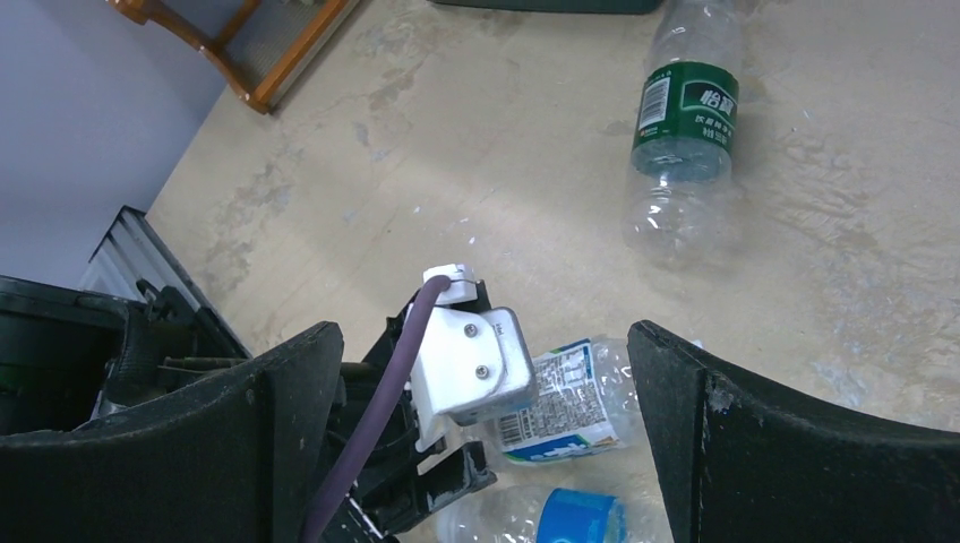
Seen from the wrist camera, the bottle located at column 682, row 229 is offset from the fingertips by 5 inches to the right.
To be level with the bottle located at column 682, row 229, the gripper must still advance 5 inches.
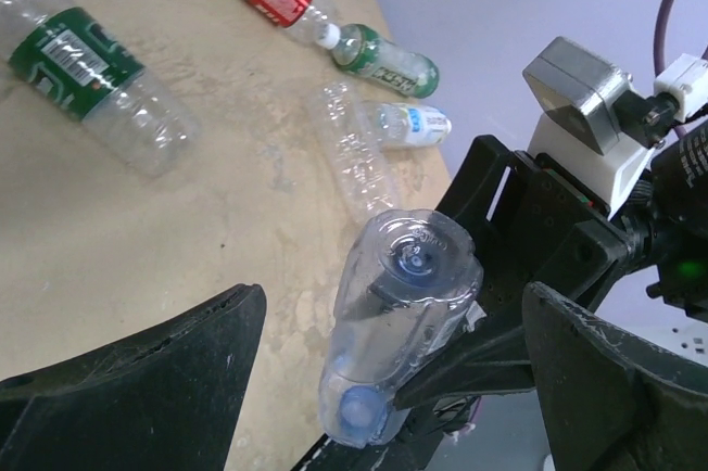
Seen from the wrist camera, the bottle located at column 67, row 58 is offset from the fingertips by 9 inches to the left.
To be level with the bottle located at column 67, row 58, the gripper must still advance 8 inches.
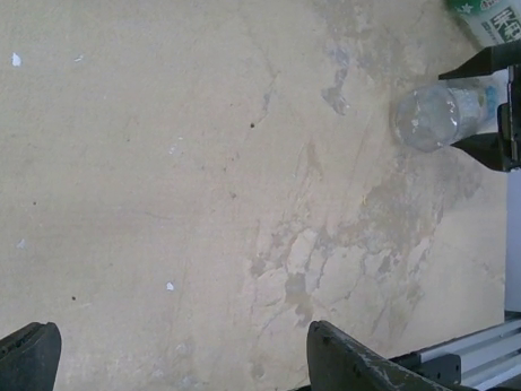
Seen from the wrist camera, the bottle located at column 446, row 110 is offset from the fingertips by 10 inches to the right.
To be level with the bottle located at column 446, row 110, the gripper must still advance 13 inches.
